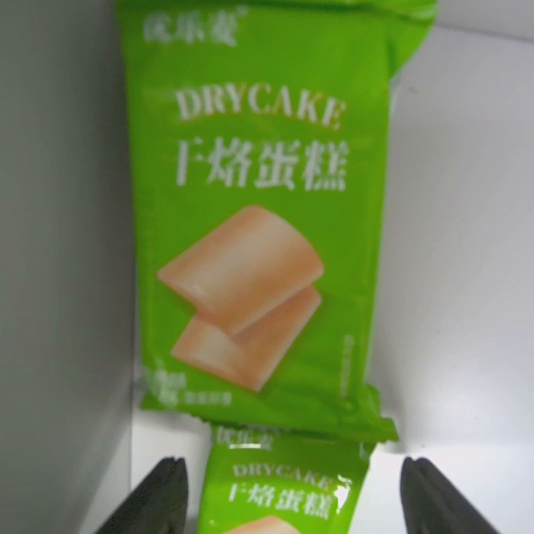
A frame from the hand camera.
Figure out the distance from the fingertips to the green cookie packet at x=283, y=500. About 10 mm
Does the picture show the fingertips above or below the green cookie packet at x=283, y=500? Above
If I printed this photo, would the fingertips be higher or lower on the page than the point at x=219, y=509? Higher
